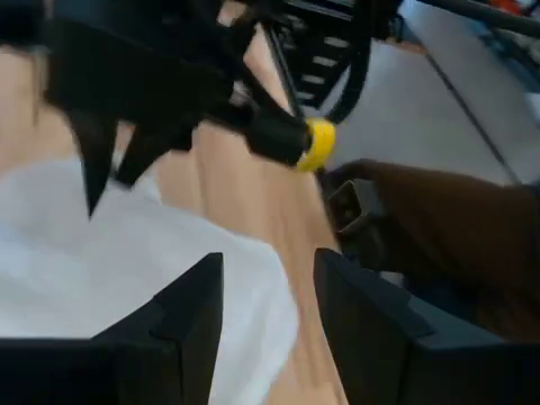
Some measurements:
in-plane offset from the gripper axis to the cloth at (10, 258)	Left 17.6 cm; down 7.1 cm.
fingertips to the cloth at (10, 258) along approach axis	13.8 cm.
